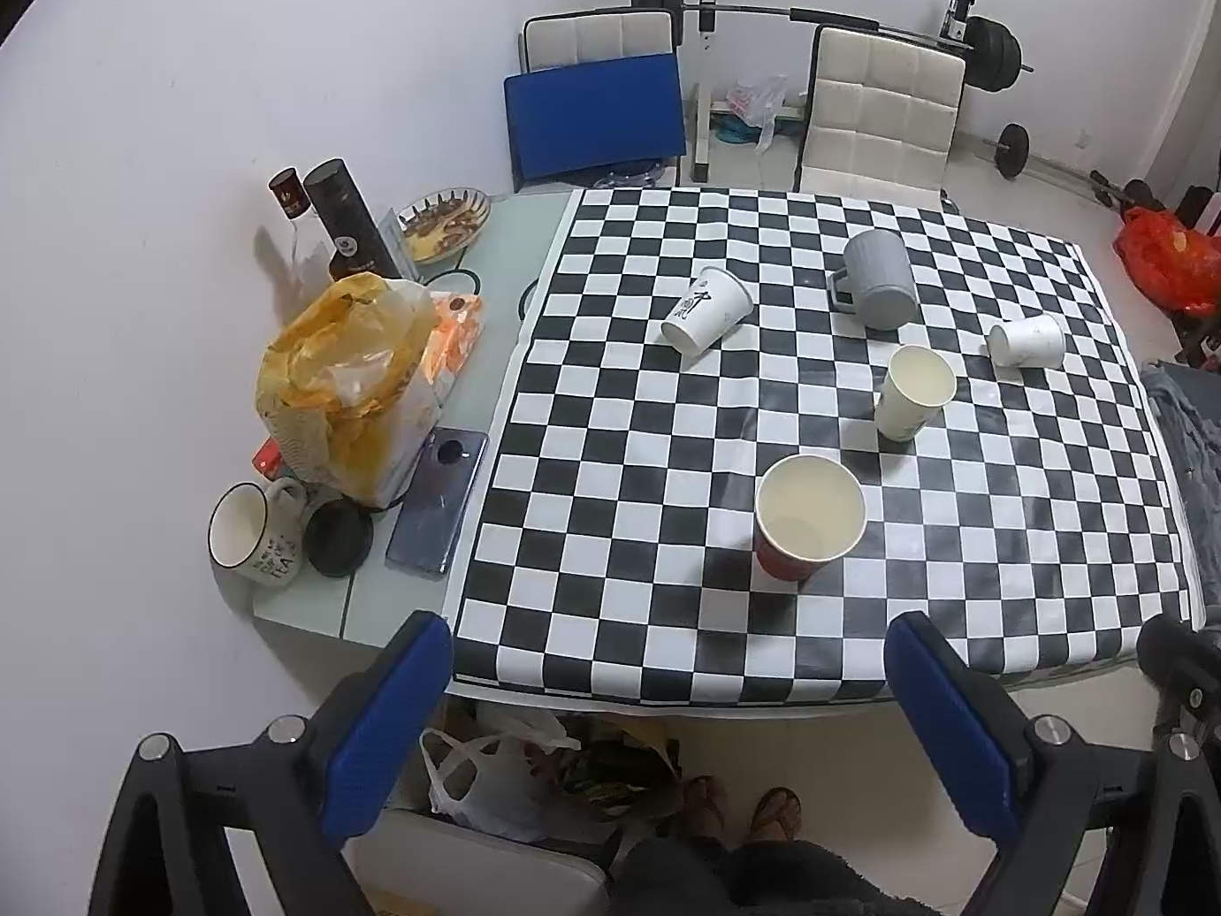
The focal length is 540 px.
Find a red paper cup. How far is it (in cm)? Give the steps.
Position in the image: (808, 520)
Edge pixels: (754, 517), (866, 517)
Span in the image = 866 - 754 = 112 px
Physical span ~ 8.5 cm
Depth = focal length * physical span / span in the image = 540 * 8.5 / 112 = 41.0 cm
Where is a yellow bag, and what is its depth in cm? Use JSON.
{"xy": [344, 378], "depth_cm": 33.9}
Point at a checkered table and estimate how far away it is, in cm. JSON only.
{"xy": [626, 530], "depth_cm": 49.6}
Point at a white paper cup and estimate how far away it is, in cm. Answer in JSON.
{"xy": [911, 392], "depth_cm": 47.0}
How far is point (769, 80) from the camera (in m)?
1.86
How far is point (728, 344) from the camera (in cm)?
59.7
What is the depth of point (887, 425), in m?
0.52
